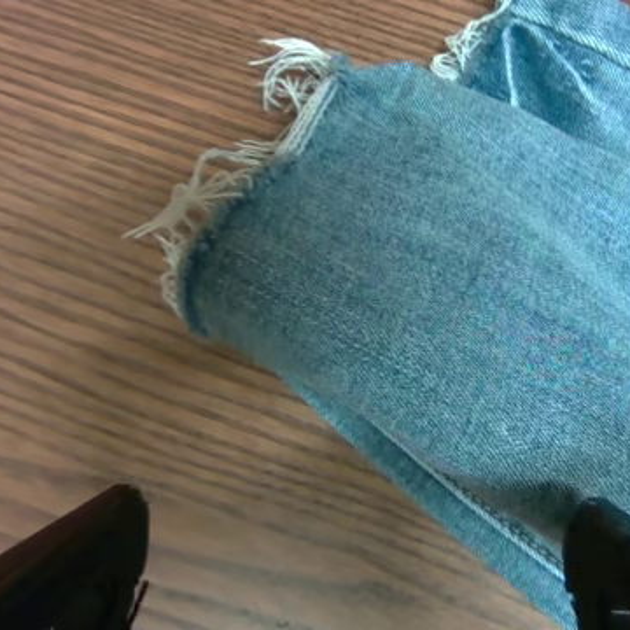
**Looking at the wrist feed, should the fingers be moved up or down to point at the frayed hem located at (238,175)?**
up

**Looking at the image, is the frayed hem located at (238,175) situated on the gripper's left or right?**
left

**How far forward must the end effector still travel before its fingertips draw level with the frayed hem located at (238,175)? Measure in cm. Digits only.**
7.9

